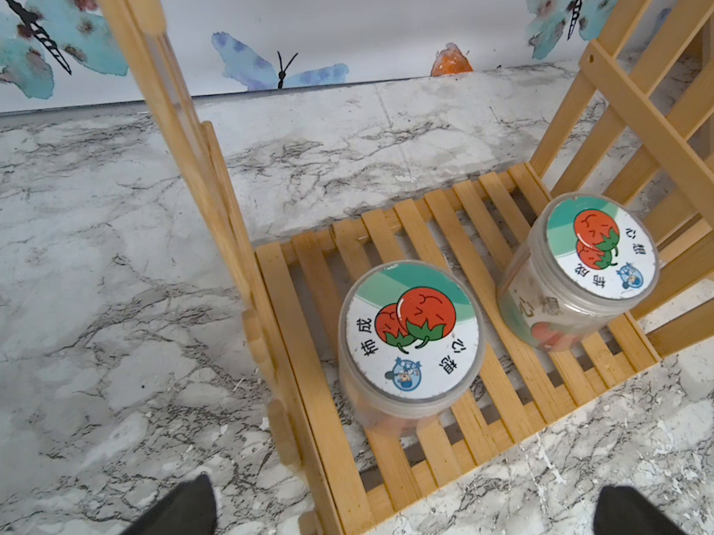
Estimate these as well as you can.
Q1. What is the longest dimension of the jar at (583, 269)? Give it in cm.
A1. 11.0 centimetres

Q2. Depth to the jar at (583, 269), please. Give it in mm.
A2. 261 millimetres

